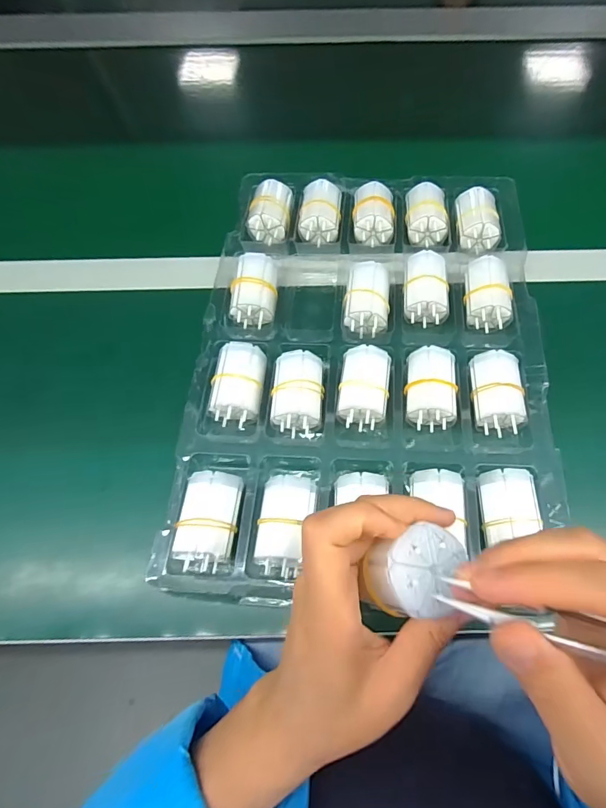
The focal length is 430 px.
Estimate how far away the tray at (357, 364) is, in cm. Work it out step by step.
Edges: (273, 173), (273, 606)
Physical size ≈ 36.6 cm
Size in pixels = 606 - 173 = 433 px
Depth = focal length * physical size / size in pixels = 430 * 36.6 / 433 = 36.3 cm
